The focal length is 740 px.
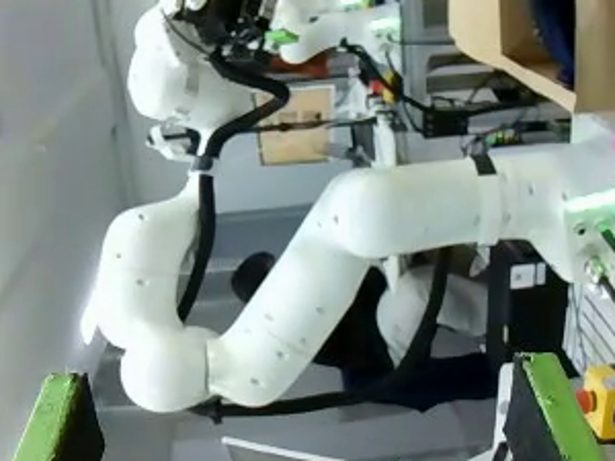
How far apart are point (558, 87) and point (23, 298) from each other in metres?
3.506

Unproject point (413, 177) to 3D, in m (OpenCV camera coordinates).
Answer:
(0.129, -0.064, 0.902)

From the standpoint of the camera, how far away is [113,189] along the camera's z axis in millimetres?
5513

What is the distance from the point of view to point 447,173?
0.914 m

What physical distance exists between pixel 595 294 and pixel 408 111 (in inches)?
59.31

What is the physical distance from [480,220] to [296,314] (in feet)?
0.853

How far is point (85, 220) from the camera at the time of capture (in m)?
4.760

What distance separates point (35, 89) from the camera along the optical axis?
13.220ft

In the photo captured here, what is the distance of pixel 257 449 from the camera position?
0.987 meters

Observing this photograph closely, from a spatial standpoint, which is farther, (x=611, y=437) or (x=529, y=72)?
(x=611, y=437)

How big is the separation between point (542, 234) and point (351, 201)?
261mm

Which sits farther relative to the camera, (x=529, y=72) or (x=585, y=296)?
(x=585, y=296)

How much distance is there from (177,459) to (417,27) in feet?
10.493

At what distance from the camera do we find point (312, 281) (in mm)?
935

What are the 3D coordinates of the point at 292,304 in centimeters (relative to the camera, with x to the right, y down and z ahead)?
(-1.9, 9.3, 94.2)

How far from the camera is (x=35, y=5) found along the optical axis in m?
4.095

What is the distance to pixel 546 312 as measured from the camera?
7.540 feet

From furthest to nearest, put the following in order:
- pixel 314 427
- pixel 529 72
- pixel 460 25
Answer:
pixel 314 427 → pixel 460 25 → pixel 529 72

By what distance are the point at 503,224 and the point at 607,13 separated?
0.450m

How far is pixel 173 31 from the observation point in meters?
0.919

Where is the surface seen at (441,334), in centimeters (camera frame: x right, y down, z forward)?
(56.8, 44.2, 310.7)

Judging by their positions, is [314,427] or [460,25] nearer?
[460,25]

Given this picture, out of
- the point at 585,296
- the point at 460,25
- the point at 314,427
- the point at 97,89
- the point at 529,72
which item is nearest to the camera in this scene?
the point at 529,72
